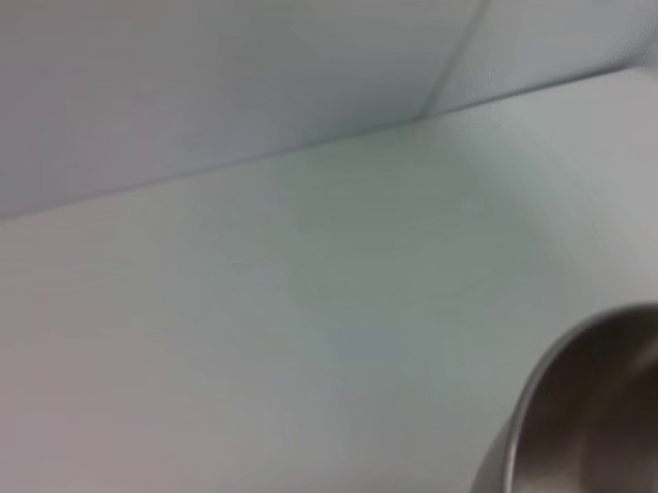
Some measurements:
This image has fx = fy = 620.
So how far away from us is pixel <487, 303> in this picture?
approx. 410 mm
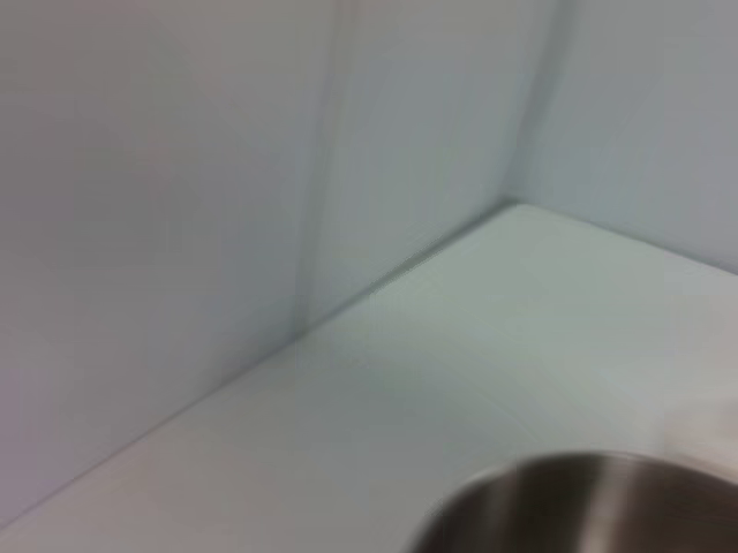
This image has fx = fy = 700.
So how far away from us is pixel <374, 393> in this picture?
approx. 497 mm
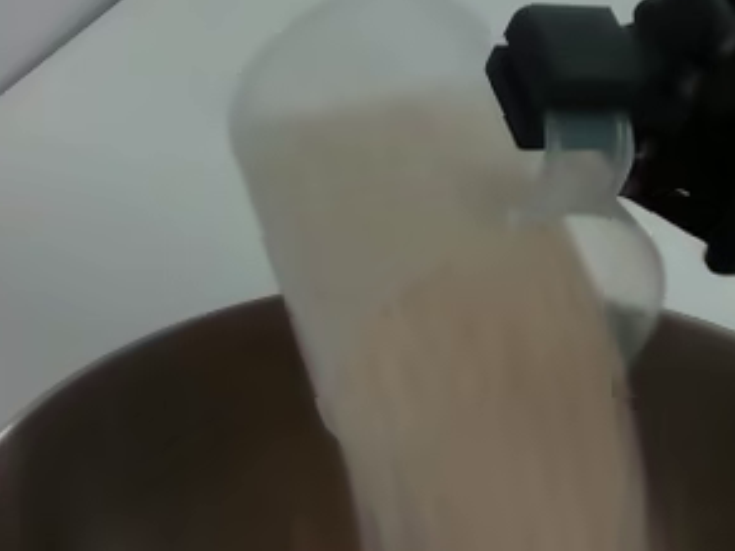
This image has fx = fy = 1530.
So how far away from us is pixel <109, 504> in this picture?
approx. 329 mm
